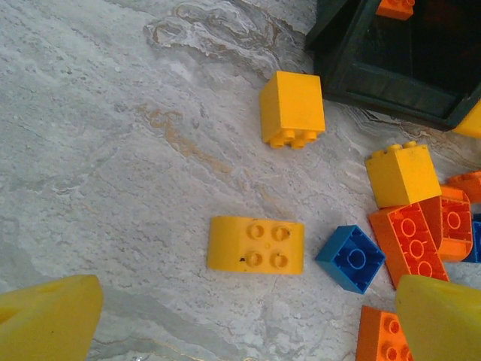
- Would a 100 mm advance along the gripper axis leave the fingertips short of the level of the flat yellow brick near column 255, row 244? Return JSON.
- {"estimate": false}
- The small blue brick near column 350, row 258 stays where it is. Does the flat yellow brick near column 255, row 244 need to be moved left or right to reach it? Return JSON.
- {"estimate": "right"}
